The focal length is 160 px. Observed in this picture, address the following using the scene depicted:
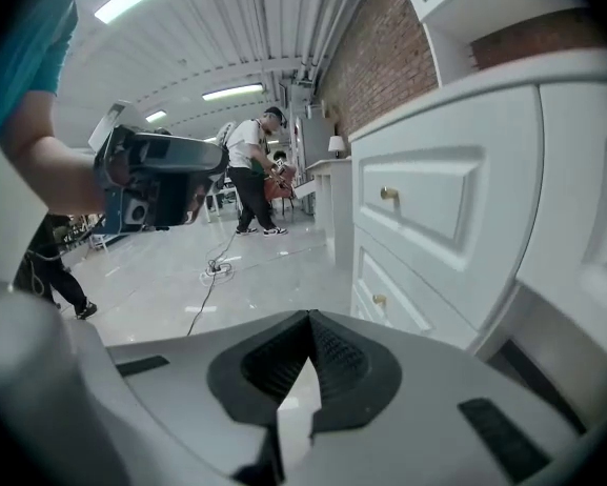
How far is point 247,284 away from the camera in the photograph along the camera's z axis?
1.06 metres

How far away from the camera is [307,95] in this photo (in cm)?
263.9

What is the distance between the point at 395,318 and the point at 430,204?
23.8 centimetres

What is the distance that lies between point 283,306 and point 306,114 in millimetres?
2785

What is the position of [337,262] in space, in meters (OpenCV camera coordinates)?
(0.250, 0.146, 1.165)

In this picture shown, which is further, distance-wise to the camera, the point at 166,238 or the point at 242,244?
the point at 166,238

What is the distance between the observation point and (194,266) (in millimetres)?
1315

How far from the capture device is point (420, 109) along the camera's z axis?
129 millimetres

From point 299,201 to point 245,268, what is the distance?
2.52 meters

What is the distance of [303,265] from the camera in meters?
1.23

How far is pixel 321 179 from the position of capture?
1.55 meters

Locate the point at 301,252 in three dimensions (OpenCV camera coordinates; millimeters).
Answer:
(-19, 90, 1414)

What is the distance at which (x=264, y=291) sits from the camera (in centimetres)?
98.0

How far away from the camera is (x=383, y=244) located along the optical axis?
295mm

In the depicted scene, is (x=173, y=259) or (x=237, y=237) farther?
(x=237, y=237)

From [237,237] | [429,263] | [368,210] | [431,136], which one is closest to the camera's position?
[431,136]

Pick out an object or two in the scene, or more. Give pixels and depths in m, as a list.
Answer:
- drawers [420,203]: 0.179 m

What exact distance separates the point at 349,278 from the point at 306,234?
0.89 meters
